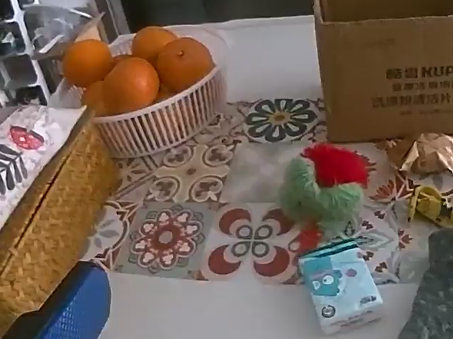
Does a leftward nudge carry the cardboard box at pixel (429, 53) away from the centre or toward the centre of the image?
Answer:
toward the centre
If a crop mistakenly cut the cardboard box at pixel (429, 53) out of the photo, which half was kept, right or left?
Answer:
left
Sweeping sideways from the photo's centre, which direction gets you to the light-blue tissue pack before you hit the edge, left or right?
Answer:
right
